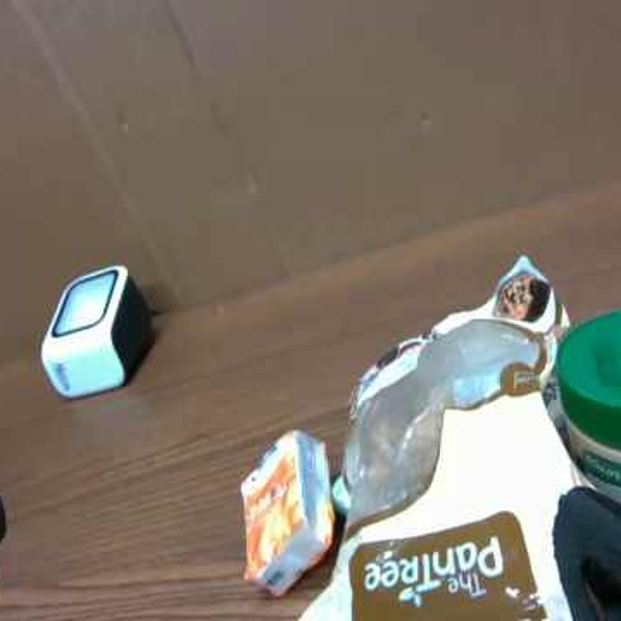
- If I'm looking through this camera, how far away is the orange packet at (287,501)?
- Close to 29.4 centimetres.
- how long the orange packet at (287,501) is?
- close to 8.1 centimetres
